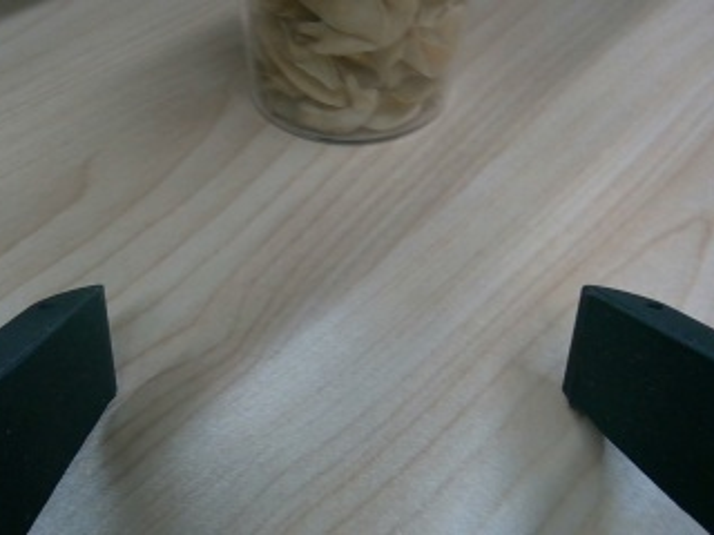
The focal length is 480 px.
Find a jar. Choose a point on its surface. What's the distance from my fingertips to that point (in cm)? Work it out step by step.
Where the fingertips would meet: at (340, 295), depth ≈ 11.2 cm
Jar: at (349, 67), depth ≈ 15.4 cm
Ahead = object depth - fingertip depth = 15.4 - 11.2 = 4.2 cm
Right of the fingertips ≈ 0.7 cm
Down from the fingertips ≈ -7.0 cm
Distance = √(ahead² + right² + down²) = √(4.2² + 0.7² + (-7.0)²) = 8.2 cm
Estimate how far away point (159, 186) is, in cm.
16.6
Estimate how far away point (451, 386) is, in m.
0.12
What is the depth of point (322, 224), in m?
0.15
